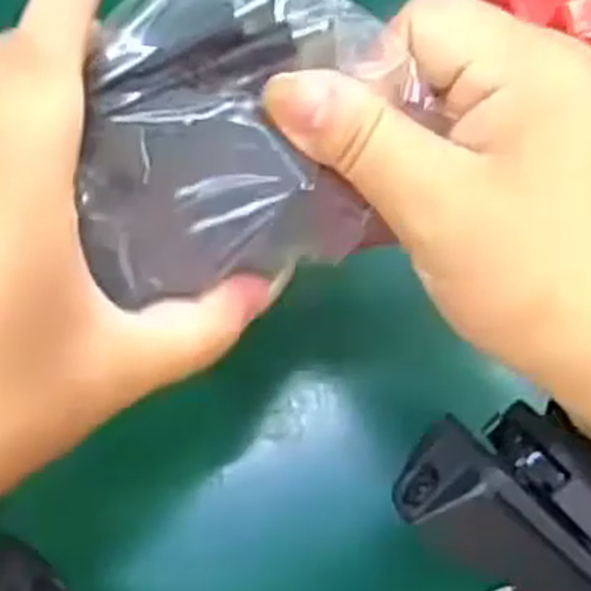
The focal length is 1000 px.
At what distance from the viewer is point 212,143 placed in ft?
0.78

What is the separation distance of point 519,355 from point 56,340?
0.10 m

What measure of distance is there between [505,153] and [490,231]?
1.7 cm

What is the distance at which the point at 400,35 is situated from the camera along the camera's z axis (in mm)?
231

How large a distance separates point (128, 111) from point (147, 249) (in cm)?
3.9

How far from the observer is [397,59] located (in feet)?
0.76

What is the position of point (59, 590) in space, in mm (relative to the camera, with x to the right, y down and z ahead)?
(-65, 81, 275)

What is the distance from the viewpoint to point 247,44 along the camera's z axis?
0.23 metres

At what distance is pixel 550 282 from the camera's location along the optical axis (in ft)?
0.71

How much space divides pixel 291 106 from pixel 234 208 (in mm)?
31

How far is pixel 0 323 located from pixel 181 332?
4.9cm

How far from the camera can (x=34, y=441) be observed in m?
0.23

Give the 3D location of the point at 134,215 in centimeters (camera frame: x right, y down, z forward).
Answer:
(-4.0, -2.0, 24.9)

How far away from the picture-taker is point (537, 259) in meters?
0.22

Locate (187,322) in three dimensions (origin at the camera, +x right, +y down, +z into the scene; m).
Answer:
(-0.028, 0.007, 0.253)

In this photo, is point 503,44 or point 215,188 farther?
point 215,188

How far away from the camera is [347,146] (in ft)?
0.76

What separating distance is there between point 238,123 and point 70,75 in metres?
0.04

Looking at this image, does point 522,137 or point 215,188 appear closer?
point 522,137

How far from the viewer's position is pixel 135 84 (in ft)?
0.75
